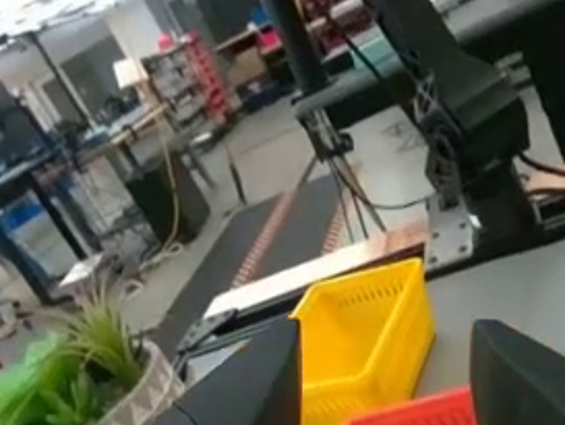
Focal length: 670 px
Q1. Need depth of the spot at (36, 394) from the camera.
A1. The spot at (36, 394) sits about 17.6 in away.

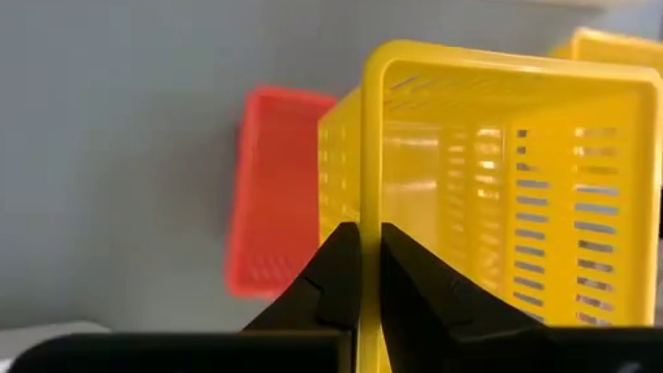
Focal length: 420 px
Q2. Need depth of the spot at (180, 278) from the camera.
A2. The spot at (180, 278) sits about 11.2 in away.

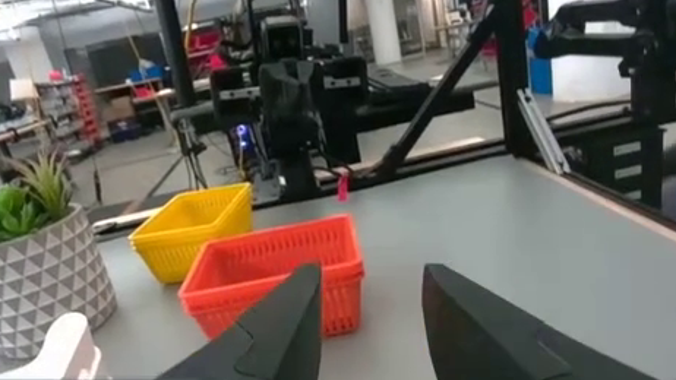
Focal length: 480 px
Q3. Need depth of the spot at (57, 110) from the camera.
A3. The spot at (57, 110) sits about 165.4 in away.

